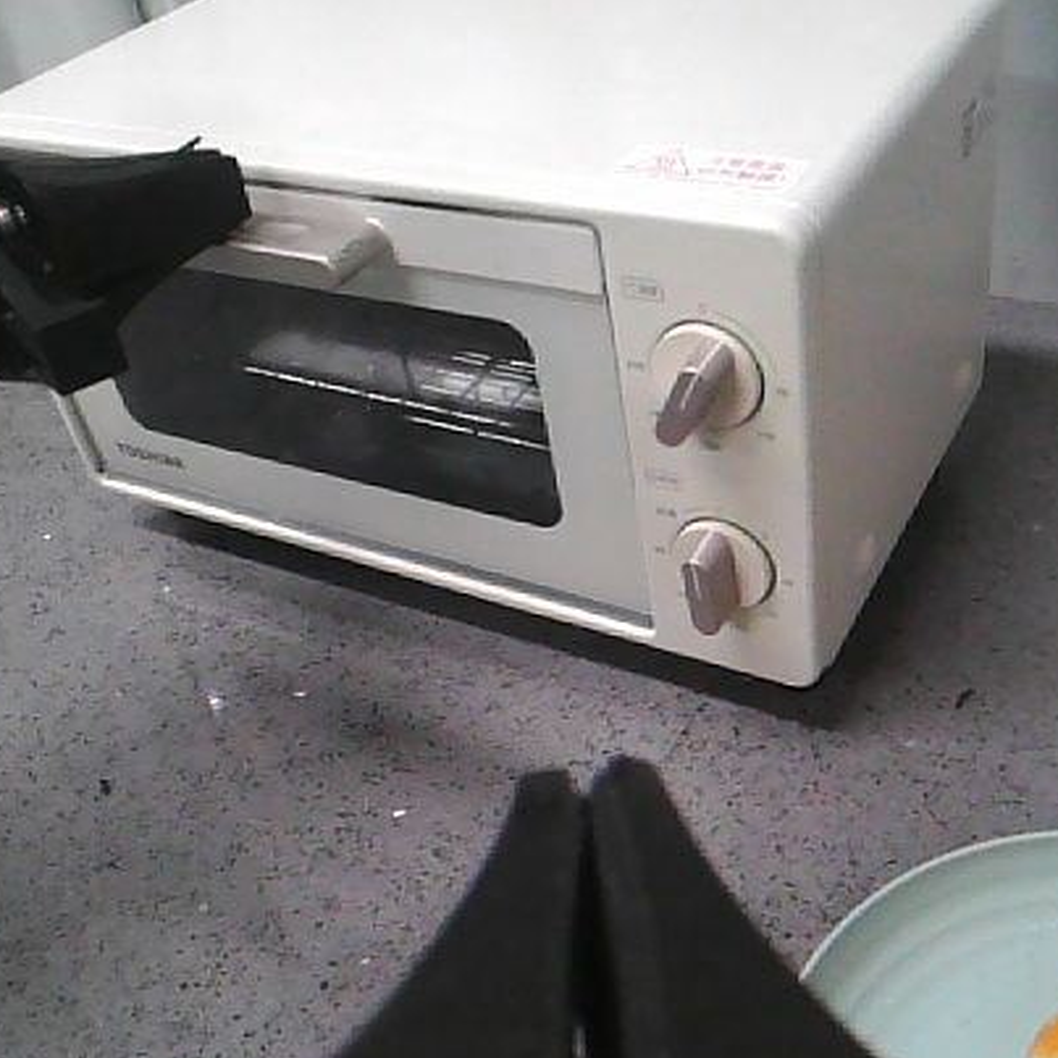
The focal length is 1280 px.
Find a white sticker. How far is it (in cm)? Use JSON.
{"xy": [660, 161], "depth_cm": 38.1}
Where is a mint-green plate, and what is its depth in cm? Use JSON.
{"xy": [946, 972], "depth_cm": 37.7}
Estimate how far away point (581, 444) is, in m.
0.438
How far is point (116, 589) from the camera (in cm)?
58.4
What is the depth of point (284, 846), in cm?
45.4
